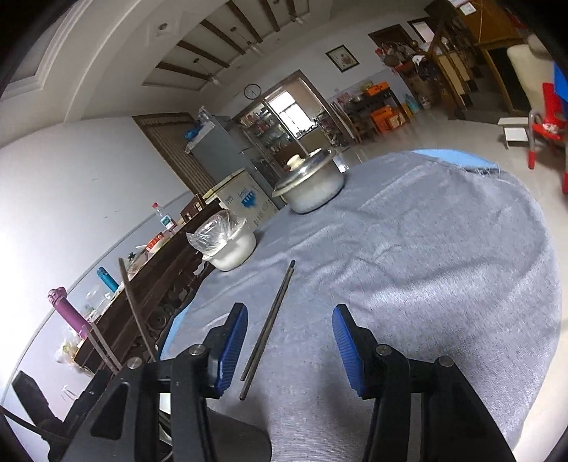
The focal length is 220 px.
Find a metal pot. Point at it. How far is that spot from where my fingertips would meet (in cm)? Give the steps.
Where the fingertips would meet: pixel (289, 311), depth: about 12.9 cm
Metal pot: pixel (316, 180), depth: about 52.5 cm
Ahead = object depth - fingertip depth = 52.5 - 12.9 = 39.6 cm
Right of the fingertips: about 7.1 cm
Down from the fingertips: about -21.3 cm
Total distance = sqrt(ahead^2 + right^2 + down^2) = sqrt(39.6^2 + 7.1^2 + (-21.3)^2) = 45.5 cm
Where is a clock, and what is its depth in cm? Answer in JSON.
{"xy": [253, 90], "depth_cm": 370.9}
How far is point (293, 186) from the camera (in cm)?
53.2
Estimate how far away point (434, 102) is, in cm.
280.8
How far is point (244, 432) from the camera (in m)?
0.152
